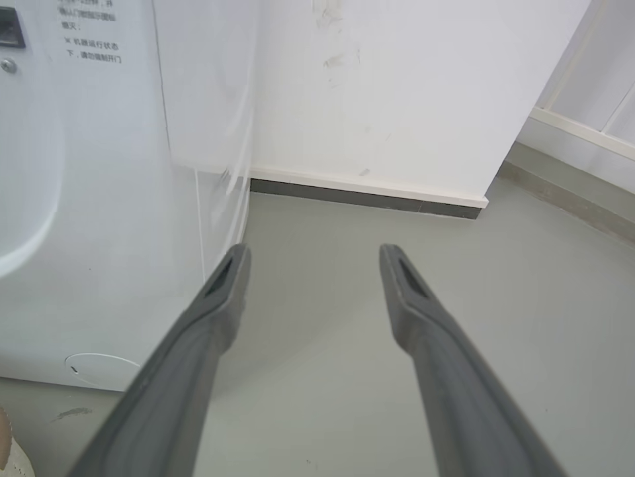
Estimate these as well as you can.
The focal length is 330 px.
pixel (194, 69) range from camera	25 cm
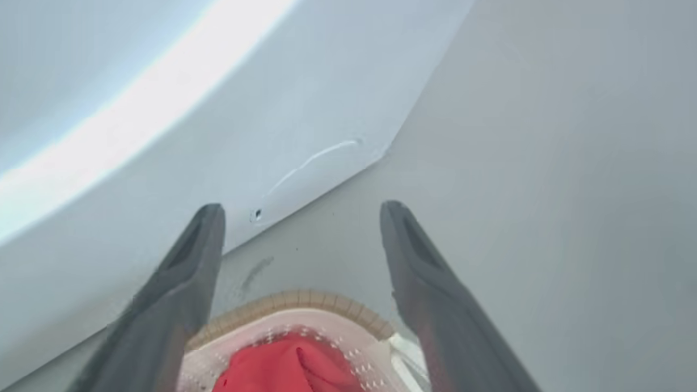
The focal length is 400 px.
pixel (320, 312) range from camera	26 cm
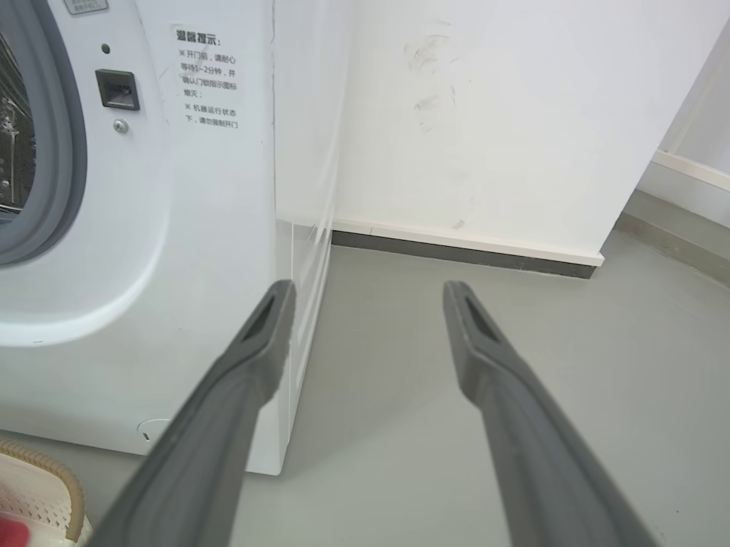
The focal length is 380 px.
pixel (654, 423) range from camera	64 cm
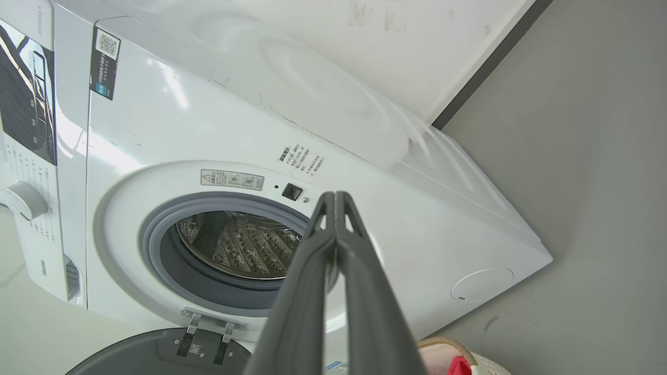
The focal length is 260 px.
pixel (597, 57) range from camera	52 cm
